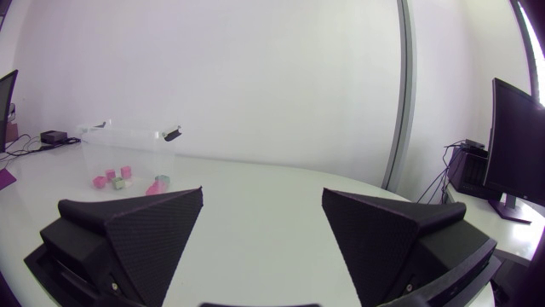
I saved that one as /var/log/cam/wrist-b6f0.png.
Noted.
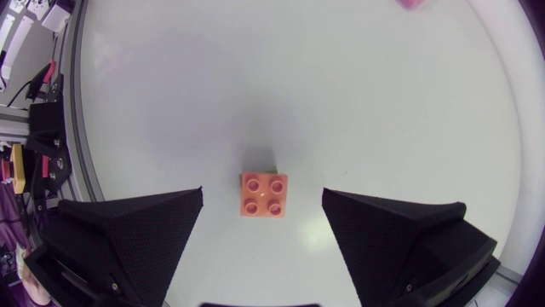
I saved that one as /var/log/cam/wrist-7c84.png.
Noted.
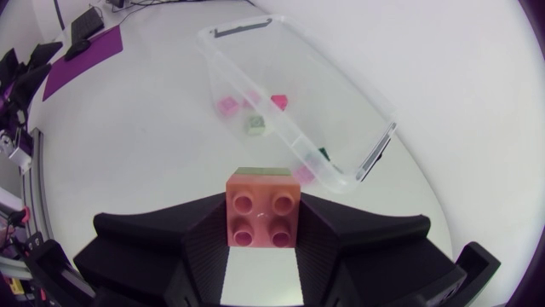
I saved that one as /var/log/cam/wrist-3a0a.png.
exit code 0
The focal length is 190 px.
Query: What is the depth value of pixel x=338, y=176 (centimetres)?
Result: 17 centimeters
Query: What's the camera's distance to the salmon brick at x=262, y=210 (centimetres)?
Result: 8 centimeters
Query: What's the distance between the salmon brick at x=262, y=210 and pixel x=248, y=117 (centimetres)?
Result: 23 centimeters
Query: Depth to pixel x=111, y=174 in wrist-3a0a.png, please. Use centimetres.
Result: 28 centimeters
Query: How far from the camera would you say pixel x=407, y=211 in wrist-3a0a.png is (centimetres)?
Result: 36 centimeters
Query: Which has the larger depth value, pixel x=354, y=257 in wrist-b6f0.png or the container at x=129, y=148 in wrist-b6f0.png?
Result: the container at x=129, y=148 in wrist-b6f0.png
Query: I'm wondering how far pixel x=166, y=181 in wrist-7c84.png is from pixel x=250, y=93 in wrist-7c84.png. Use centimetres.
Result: 12 centimeters
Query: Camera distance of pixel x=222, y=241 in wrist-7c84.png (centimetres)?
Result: 17 centimeters
